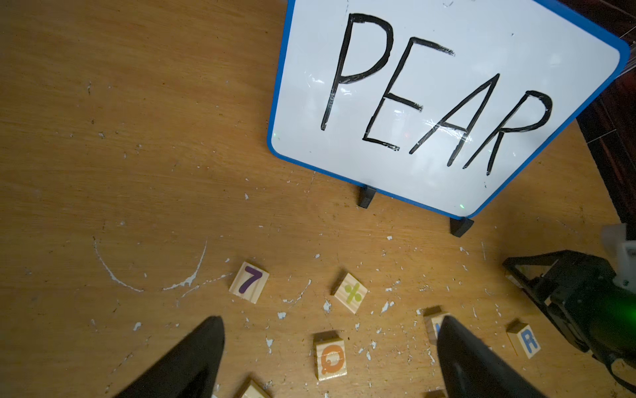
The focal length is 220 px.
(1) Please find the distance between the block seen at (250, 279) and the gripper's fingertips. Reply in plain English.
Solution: I'd put it at 15.0 centimeters.
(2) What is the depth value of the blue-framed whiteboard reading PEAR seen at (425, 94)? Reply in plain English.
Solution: I'd say 22.4 centimeters.
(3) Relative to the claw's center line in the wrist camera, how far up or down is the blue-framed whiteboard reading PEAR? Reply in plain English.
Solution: Jog 7.5 centimeters up.
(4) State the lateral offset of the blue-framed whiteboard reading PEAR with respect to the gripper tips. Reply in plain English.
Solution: I'd say 10.3 centimeters to the right.
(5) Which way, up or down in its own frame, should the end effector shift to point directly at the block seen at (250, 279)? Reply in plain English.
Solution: It's down.
